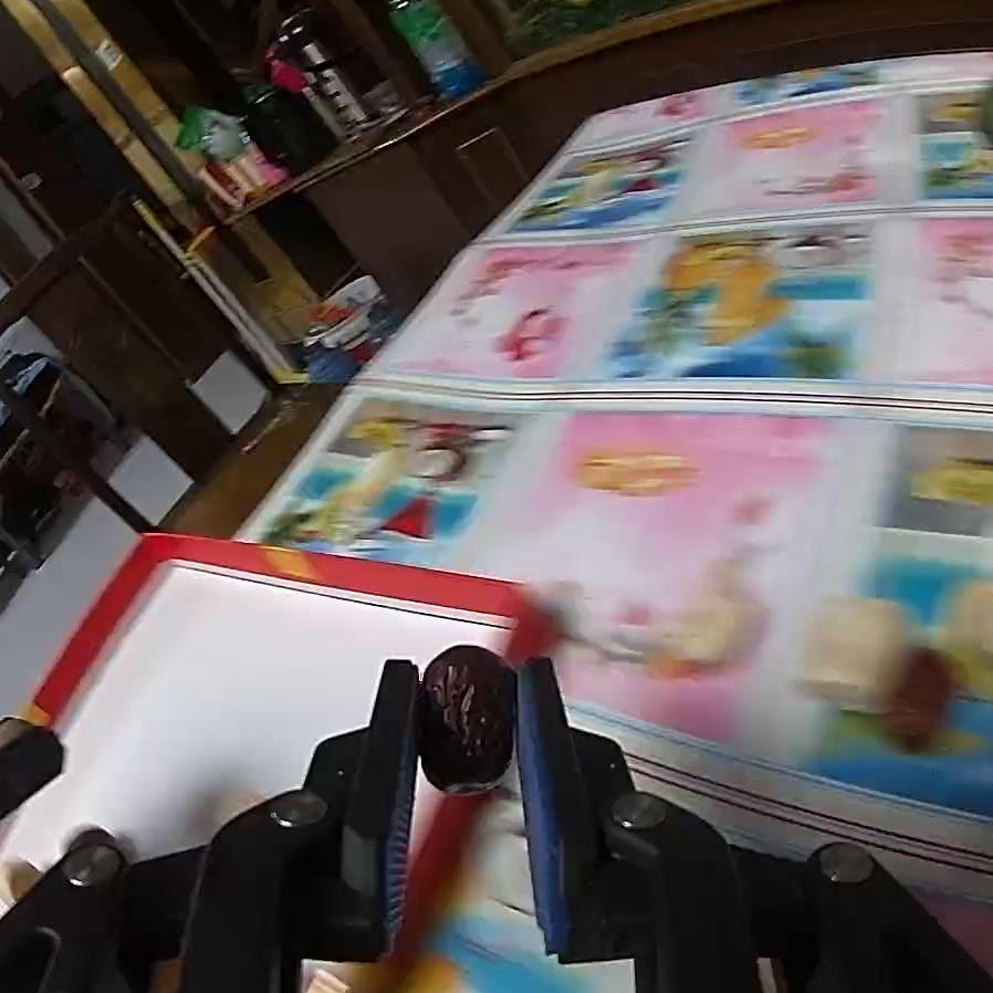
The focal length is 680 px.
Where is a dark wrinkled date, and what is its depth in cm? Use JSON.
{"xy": [466, 688], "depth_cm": 11.8}
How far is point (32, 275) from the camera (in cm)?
93.8
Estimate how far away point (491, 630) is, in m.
0.235
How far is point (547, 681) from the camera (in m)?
0.110
